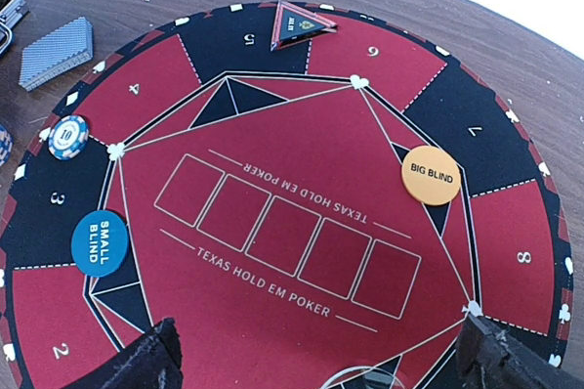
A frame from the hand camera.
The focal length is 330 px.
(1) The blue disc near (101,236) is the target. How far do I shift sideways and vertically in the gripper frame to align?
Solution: Left by 6.0 inches, down by 1.4 inches
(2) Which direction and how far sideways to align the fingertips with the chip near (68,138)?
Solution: Left by 8.2 inches
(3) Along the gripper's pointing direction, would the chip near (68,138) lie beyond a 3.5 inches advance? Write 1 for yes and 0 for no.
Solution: 1
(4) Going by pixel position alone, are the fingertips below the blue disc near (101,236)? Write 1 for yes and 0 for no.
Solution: 1
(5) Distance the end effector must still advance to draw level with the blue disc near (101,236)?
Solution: Approx. 3.8 inches
